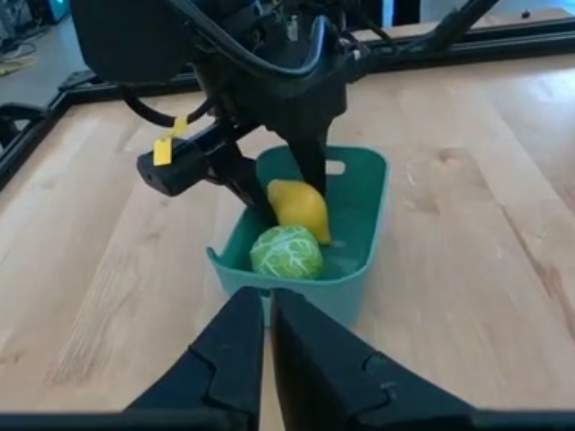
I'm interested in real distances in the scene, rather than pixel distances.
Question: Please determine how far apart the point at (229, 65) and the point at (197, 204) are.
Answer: 187 mm

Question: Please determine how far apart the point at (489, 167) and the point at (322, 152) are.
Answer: 182 mm

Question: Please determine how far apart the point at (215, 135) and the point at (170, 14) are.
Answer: 97 mm

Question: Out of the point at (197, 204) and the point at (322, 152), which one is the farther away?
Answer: the point at (197, 204)

